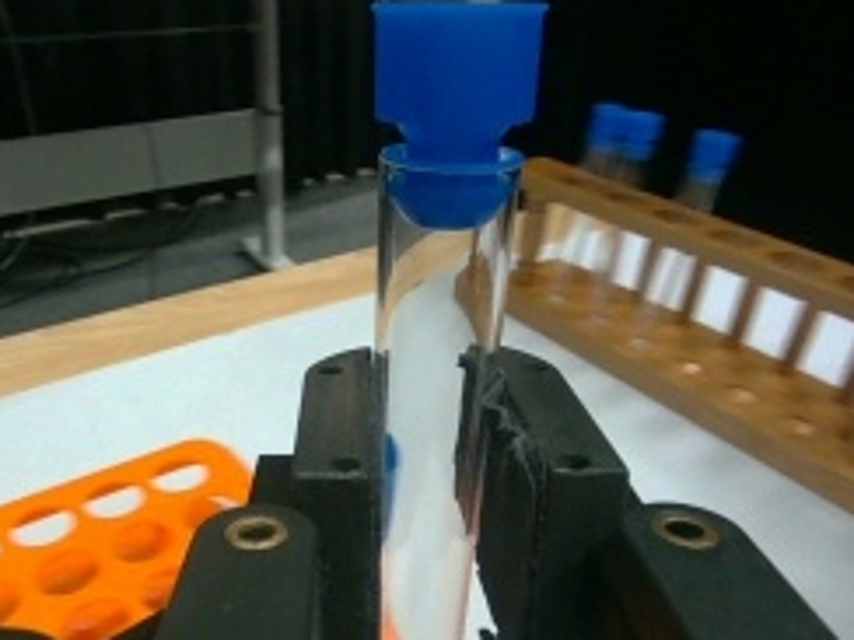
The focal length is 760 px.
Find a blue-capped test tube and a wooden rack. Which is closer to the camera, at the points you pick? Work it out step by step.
Blue-capped test tube: at (453, 47), depth ≈ 6.3 cm
Wooden rack: at (820, 428), depth ≈ 34.3 cm
Compare the depths: 6.3 < 34.3
Closer: blue-capped test tube
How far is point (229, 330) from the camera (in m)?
0.471
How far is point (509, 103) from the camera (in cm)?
6.6
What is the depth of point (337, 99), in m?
2.384
